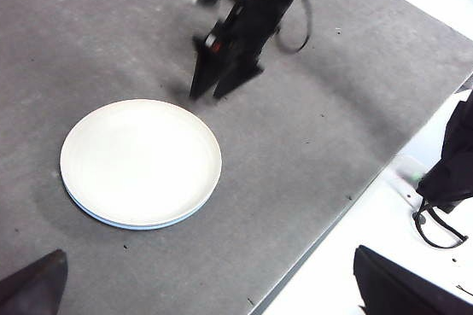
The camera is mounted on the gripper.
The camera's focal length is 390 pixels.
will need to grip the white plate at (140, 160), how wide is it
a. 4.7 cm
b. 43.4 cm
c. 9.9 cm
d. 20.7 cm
d

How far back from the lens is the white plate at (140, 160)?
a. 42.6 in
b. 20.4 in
b

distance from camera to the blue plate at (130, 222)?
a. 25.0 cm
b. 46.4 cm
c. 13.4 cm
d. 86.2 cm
b

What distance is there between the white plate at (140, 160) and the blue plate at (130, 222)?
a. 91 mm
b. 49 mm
a

